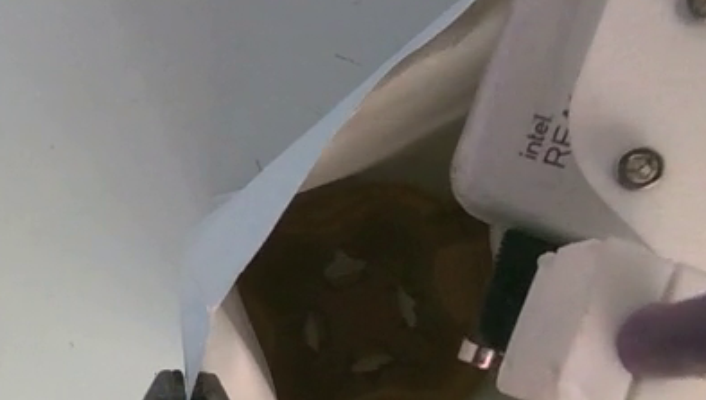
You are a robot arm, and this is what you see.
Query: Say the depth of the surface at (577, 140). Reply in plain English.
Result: Its depth is about 10.3 cm.
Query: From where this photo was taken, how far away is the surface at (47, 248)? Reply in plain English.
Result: Somewhere near 35.9 cm.
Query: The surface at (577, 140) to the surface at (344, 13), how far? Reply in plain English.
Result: Approximately 29.9 cm.
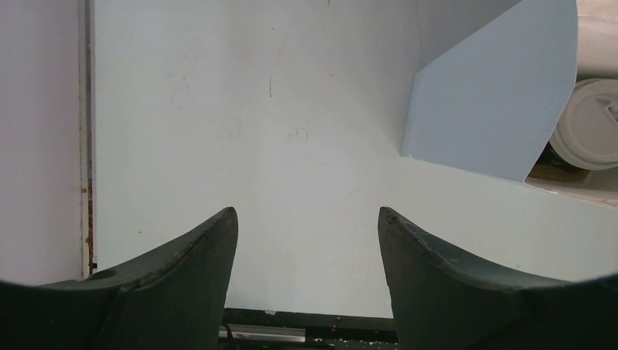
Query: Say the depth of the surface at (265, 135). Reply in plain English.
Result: Its depth is about 42.9 cm.
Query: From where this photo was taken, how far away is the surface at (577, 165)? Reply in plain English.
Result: Somewhere near 30.6 cm.
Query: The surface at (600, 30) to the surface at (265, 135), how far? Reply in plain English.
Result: Approximately 34.1 cm.
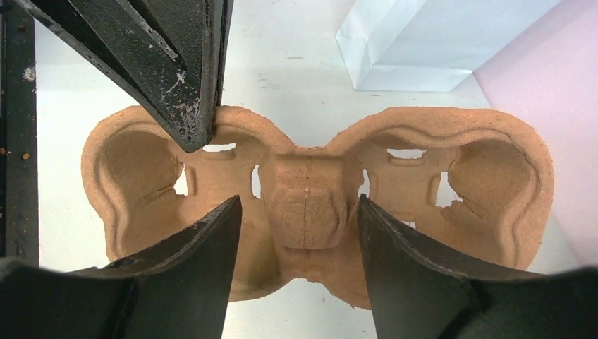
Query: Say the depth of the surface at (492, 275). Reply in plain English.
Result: Its depth is about 6.2 cm.
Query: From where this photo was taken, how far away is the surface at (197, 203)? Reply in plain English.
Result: Somewhere near 18.7 cm.
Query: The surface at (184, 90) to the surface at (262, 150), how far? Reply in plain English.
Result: Approximately 5.2 cm.
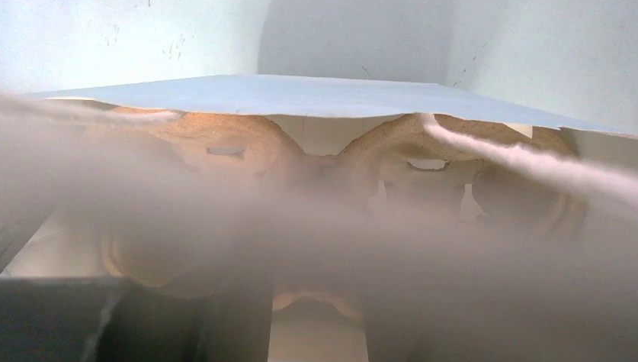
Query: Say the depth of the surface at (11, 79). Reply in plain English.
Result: Its depth is about 45.6 cm.
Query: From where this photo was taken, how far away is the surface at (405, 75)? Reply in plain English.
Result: Somewhere near 35.7 cm.
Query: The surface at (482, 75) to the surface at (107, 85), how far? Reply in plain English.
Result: Approximately 45.6 cm.
